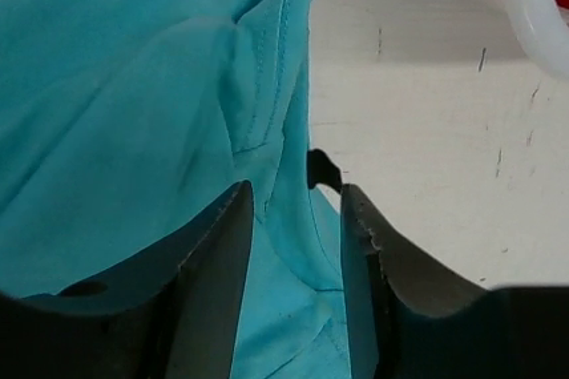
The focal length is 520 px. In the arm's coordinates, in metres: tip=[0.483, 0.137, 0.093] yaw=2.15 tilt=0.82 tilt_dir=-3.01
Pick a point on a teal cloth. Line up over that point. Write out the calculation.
Teal cloth: pixel (72, 117)
Spot straight below the gripper: (240, 159)
Gap right in the picture: about -0.057 m
Gap up in the picture: about 0.018 m
Picture right, in the arm's axes = (cos(yaw), sin(yaw)) = (cos(2.15), sin(2.15)) = (-0.547, 0.837)
Picture up, in the arm's axes = (-sin(yaw), cos(yaw)) = (-0.837, -0.547)
Move = gap right * picture right + gap up * picture up = -0.057 * (-0.547, 0.837) + 0.018 * (-0.837, -0.547) = (0.016, -0.058) m
Goal = tip + move = (0.483, 0.137) + (0.016, -0.058) = (0.499, 0.079) m
Length of the move = sqrt(0.016^2 + (-0.058)^2) = 0.060 m
Lined up before the move (within 0.02 m)? 0.060 >= 0.02, so no
